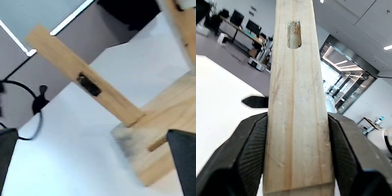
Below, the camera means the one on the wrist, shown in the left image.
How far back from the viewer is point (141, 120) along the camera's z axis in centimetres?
34.4

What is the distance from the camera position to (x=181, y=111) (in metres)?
0.30

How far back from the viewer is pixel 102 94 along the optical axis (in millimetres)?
319

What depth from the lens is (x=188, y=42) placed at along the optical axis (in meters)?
0.33

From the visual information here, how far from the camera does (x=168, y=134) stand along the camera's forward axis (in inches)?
4.00

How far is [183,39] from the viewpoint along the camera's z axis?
1.064 feet

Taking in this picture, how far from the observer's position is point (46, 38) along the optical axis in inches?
11.06

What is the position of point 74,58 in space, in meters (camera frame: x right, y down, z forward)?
(-0.033, -0.054, 0.295)

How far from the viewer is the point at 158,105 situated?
349 millimetres

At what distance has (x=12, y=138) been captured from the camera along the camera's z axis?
90mm

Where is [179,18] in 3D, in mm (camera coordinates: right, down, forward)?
(113, -109, 313)
